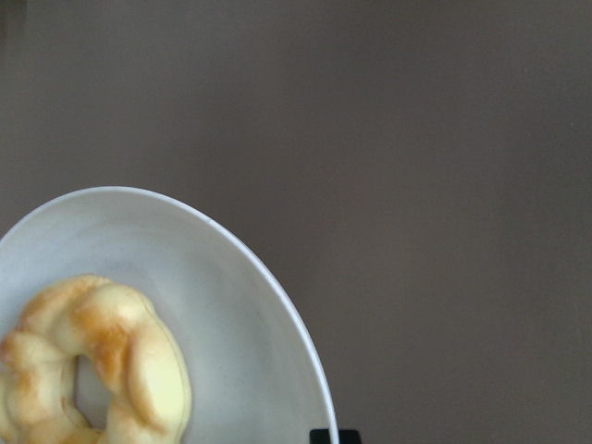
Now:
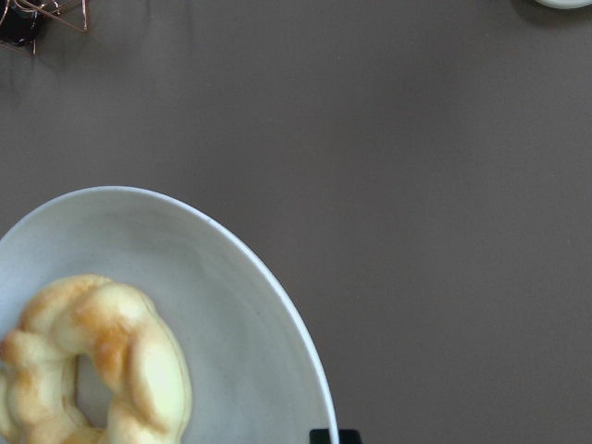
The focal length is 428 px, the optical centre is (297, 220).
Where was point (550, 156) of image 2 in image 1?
[518, 51]
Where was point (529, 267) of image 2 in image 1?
[479, 156]
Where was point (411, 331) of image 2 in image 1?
[365, 210]
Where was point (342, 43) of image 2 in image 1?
out of view
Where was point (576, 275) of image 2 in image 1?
[521, 165]
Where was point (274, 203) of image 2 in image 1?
[268, 89]
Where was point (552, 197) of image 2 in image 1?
[512, 90]
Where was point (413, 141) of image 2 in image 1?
[396, 34]
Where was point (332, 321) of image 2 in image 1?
[301, 198]
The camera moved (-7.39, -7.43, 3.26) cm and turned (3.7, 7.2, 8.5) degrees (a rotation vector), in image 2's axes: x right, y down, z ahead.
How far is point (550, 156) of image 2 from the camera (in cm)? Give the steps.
In image 1: (518, 51)
Lens distortion: small
Without the rotation = (518, 51) rotated by (-3.7, -7.2, -8.5) degrees = (427, 65)
Disparity in x = 427 − 550 = -123 px
Pixels from centre = 427 − 297 = 130 px
Depth = (focal length × move right − pixels from centre × move ahead) / disparity = (428 × (-7.39) − 130 × 3.26) / (-123) = (-3162.92 − 423.8) / (-123) = -3586.72 / (-123) = 29.2 cm
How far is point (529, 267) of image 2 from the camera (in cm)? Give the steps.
In image 1: (479, 156)
Lens distortion: small
Without the rotation = (479, 156) rotated by (-3.7, -7.2, -8.5) degrees = (409, 165)
Disparity in x = 409 − 529 = -120 px
Pixels from centre = 409 − 297 = 112 px
Depth = (focal length × move right − pixels from centre × move ahead) / disparity = (428 × (-7.39) − 112 × 3.26) / (-120) = (-3162.92 − 365.12) / (-120) = -3528.04 / (-120) = 29.4 cm
